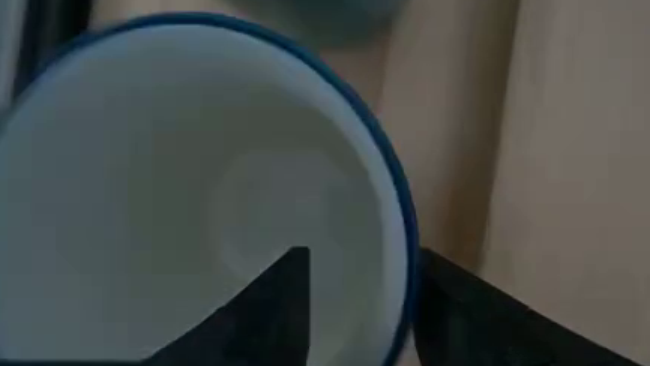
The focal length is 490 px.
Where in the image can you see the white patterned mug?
(192,200)

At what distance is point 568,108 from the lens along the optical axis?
0.12m

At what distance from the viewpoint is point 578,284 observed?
0.407 feet

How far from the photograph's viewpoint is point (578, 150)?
0.409 feet

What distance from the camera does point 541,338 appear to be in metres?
0.07

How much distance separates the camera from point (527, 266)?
126 mm

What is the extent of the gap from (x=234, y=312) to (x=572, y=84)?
0.340 ft

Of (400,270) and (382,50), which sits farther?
(382,50)

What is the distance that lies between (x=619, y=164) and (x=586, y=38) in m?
0.03

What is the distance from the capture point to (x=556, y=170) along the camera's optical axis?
0.411 ft

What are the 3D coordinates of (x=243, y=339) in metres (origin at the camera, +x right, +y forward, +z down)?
(-0.011, 0.064, 0.021)

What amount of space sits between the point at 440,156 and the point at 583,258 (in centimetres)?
5.4

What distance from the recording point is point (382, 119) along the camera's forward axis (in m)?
0.17

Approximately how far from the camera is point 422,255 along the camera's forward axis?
9.8 cm

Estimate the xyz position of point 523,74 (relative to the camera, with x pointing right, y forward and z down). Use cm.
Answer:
(5.2, 12.7, -2.8)

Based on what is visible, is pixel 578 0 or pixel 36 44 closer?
pixel 578 0

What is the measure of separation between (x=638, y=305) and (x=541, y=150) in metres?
0.05

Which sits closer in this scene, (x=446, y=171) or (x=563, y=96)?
(x=563, y=96)
